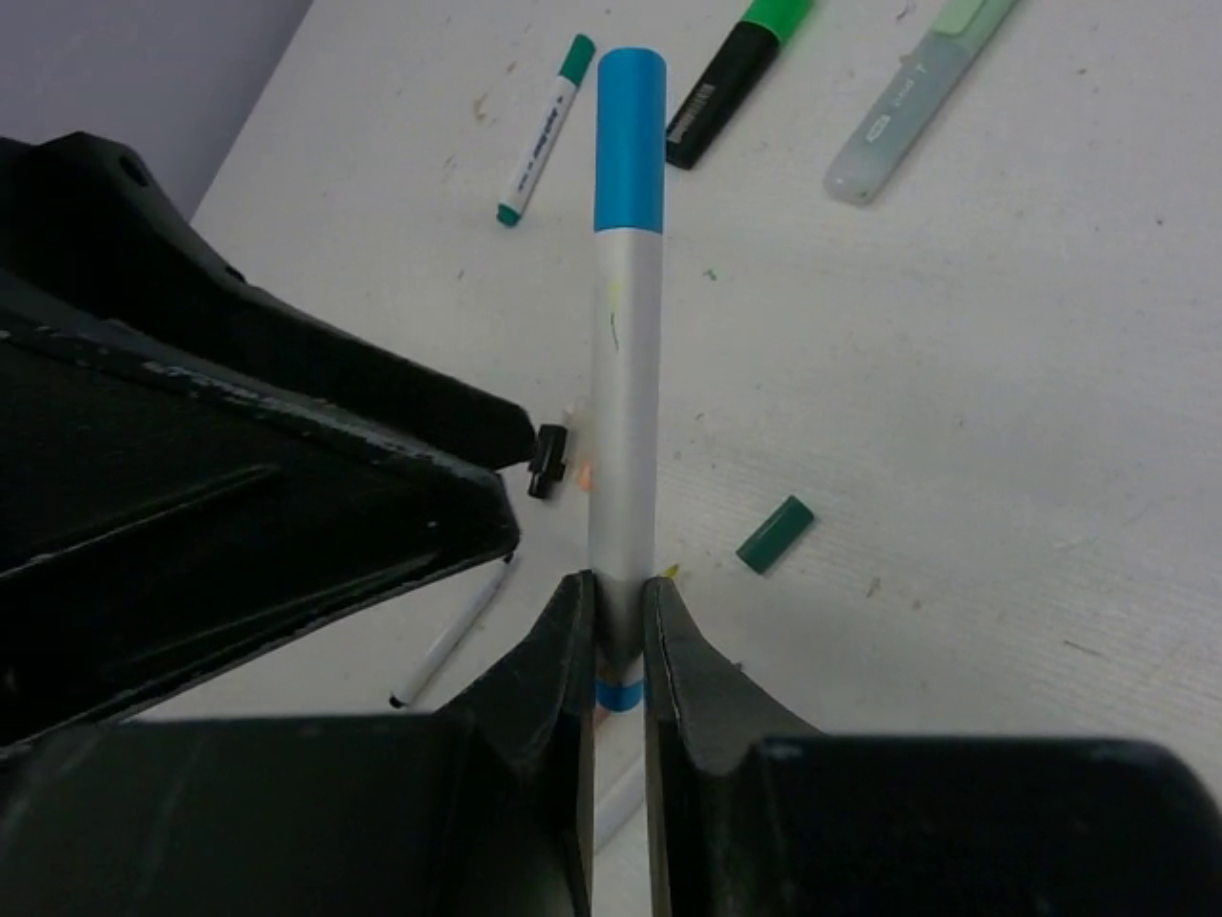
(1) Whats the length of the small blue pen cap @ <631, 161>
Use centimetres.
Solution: It's 2.9 centimetres long.
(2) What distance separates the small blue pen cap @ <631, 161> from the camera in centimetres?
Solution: About 12.7 centimetres.
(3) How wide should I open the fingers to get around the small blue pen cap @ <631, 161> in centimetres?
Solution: Probably around 1.2 centimetres.
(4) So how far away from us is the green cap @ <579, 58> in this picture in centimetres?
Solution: The depth is 42.5 centimetres.
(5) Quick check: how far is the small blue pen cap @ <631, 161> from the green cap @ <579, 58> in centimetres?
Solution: Approximately 35.1 centimetres.
